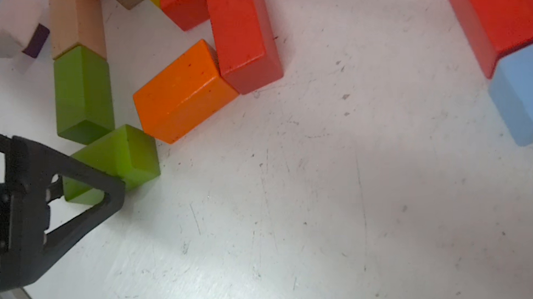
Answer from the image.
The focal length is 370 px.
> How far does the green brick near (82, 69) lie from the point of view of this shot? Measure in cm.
Close to 27.6 centimetres.
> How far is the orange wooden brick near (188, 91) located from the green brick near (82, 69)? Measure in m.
About 0.103 metres, straight-line.
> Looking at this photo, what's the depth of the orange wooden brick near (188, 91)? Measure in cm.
Depth: 22.6 centimetres.
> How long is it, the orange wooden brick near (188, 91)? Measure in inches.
I'd put the orange wooden brick near (188, 91) at 2.4 inches.
